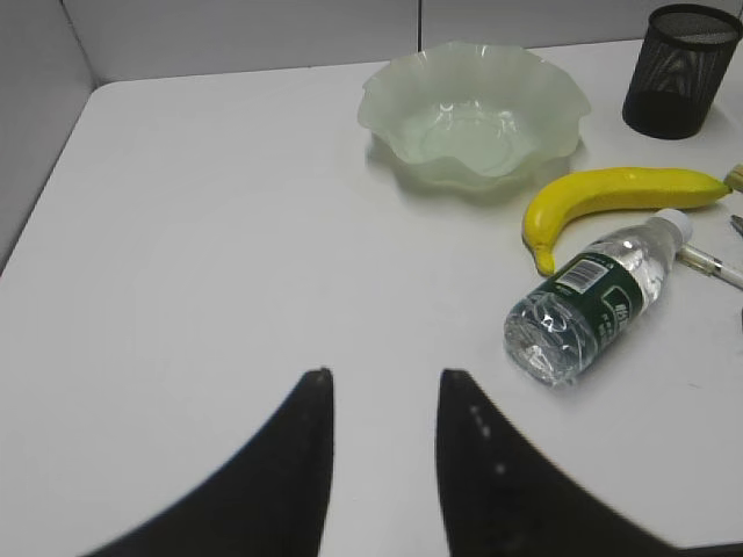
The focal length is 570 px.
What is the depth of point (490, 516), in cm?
7.3
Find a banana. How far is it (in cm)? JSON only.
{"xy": [578, 194], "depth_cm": 48.5}
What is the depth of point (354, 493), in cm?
35.2
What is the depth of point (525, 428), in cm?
37.5
